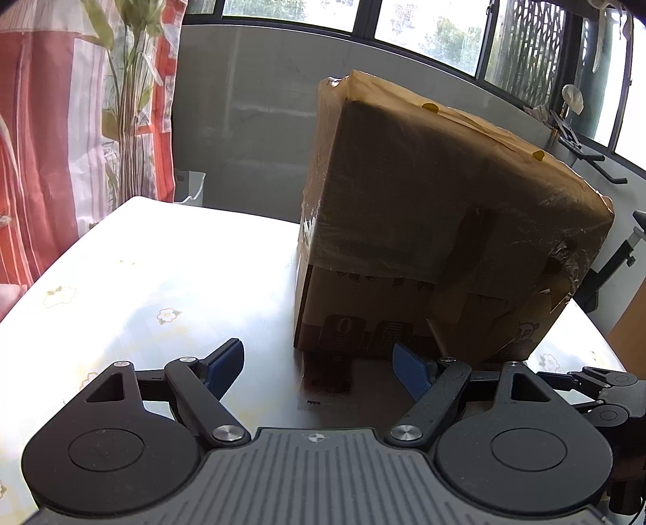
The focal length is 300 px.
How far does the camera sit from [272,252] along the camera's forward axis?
1.323 ft

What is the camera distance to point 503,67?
4.136 ft

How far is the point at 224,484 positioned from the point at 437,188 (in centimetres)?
18.6

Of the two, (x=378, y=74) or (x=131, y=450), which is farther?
(x=378, y=74)

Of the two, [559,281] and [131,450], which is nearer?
[131,450]

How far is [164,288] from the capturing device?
30.3 cm

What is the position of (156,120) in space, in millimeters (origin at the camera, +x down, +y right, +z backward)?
(-344, -362, -544)

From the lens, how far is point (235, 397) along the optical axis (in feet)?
0.719

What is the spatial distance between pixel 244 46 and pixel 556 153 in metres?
1.845

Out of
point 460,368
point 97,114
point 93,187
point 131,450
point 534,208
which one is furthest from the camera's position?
point 93,187

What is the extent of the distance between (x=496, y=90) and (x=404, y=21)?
0.677m

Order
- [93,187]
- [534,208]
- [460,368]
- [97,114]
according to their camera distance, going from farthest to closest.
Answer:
[93,187], [97,114], [534,208], [460,368]

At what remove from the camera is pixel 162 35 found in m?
0.424

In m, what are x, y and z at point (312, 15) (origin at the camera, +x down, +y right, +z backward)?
(-1.251, -0.022, -1.064)

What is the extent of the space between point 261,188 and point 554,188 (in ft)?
4.588

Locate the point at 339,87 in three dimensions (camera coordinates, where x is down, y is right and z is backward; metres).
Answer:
(-0.115, 0.014, -0.161)

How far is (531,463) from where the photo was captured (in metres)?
0.041

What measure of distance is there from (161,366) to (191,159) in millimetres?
1323

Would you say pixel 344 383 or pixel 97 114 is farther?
pixel 97 114

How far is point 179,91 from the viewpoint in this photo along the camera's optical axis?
108.2 cm

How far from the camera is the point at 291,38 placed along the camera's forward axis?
3.380 ft

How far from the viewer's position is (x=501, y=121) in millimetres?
1345

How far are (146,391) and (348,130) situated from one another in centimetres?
16.2
